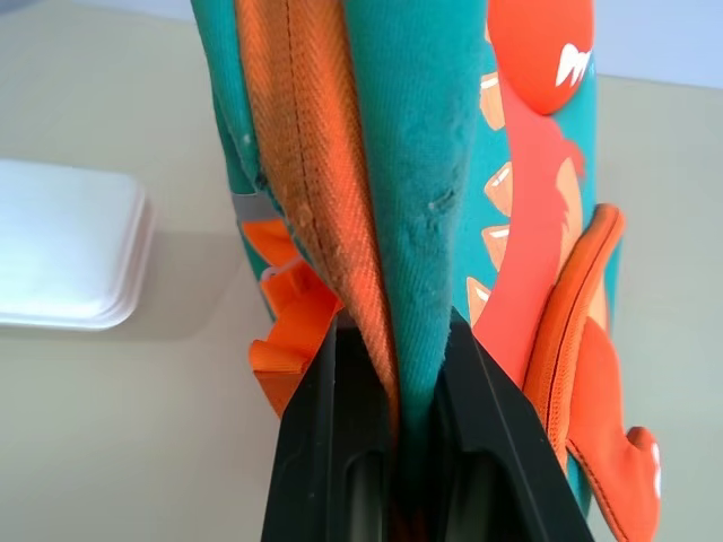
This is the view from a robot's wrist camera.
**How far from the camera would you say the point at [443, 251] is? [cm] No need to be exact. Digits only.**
6

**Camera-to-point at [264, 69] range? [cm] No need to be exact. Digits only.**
6

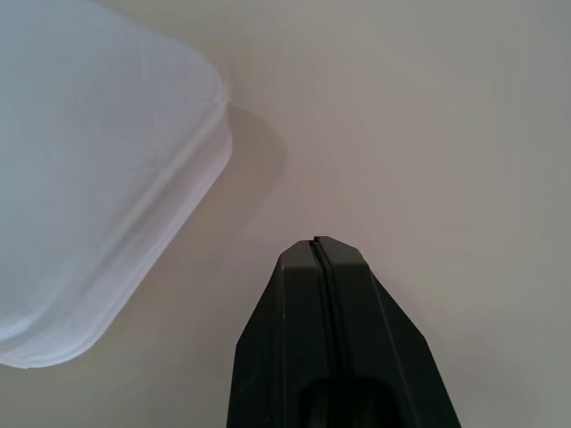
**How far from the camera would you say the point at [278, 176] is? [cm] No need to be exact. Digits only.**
13

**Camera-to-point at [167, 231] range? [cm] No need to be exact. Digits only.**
11

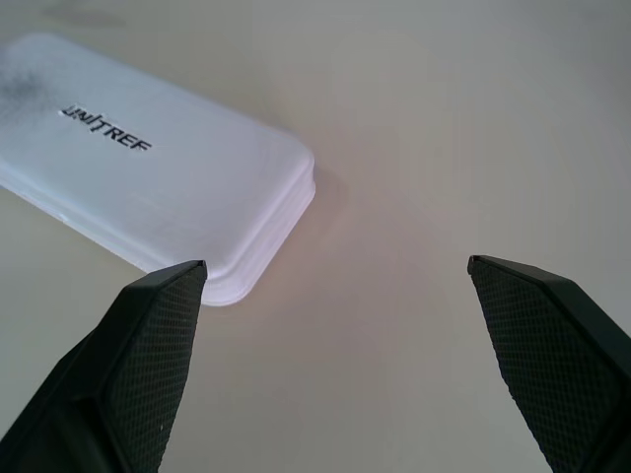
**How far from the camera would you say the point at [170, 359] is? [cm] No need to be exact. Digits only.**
8

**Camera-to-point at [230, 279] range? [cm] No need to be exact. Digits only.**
15

